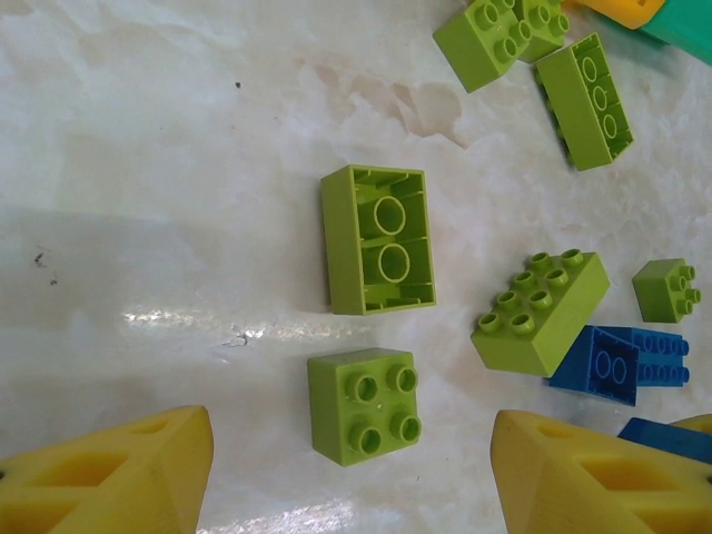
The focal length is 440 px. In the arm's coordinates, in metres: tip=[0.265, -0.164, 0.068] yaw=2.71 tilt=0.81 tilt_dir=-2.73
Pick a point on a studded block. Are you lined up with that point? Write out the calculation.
Studded block: at (542, 312)
Where the gripper would land if lowered vertically: (252, 394)
Gap right in the picture ≈ 0.114 m
Gap up in the picture ≈ 0.028 m
Picture right, in the arm's axes = (cos(yaw), sin(yaw)) = (cos(2.71), sin(2.71)) = (-0.908, 0.418)
Picture up, in the arm's axes = (-sin(yaw), cos(yaw)) = (-0.418, -0.908)
Move = gap right × picture right + gap up × picture up = 0.114 × (-0.908, 0.418) + 0.028 × (-0.418, -0.908) = (-0.115, 0.022) m
Goal = tip + move = (0.265, -0.164) + (-0.115, 0.022) = (0.150, -0.142) m
Distance to move = √((-0.115)² + 0.022²) = 0.117 m
Lined up (within 0.02 m)? 0.117 ≥ 0.02, so no
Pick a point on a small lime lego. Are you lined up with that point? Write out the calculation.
Small lime lego: at (362, 404)
Where the gripper would land if lowered vertically: (252, 394)
Gap right in the picture ≈ 0.026 m
Gap up in the picture ≈ -0.002 m
Picture right, in the arm's axes = (cos(yaw), sin(yaw)) = (cos(2.71), sin(2.71)) = (-0.908, 0.418)
Picture up, in the arm's axes = (-sin(yaw), cos(yaw)) = (-0.418, -0.908)
Move = gap right × picture right + gap up × picture up = 0.026 × (-0.908, 0.418) + (-0.002) × (-0.418, -0.908) = (-0.023, 0.013) m
Goal = tip + move = (0.265, -0.164) + (-0.023, 0.013) = (0.242, -0.151) m
Distance to move = √((-0.023)² + 0.013²) = 0.026 m
Lined up (within 0.02 m)? 0.026 ≥ 0.02, so no
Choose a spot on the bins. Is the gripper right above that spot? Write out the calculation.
Bins: at (688, 25)
Where the gripper would land if lowered vertically: (252, 394)
Gap right in the picture ≈ 0.249 m
Gap up in the picture ≈ 0.201 m
Picture right, in the arm's axes = (cos(yaw), sin(yaw)) = (cos(2.71), sin(2.71)) = (-0.908, 0.418)
Picture up, in the arm's axes = (-sin(yaw), cos(yaw)) = (-0.418, -0.908)
Move = gap right × picture right + gap up × picture up = 0.249 × (-0.908, 0.418) + 0.201 × (-0.418, -0.908) = (-0.310, -0.078) m
Goal = tip + move = (0.265, -0.164) + (-0.310, -0.078) = (-0.045, -0.242) m
Distance to move = √((-0.310)² + (-0.078)²) = 0.320 m
Lined up (within 0.02 m)? 0.320 ≥ 0.02, so no
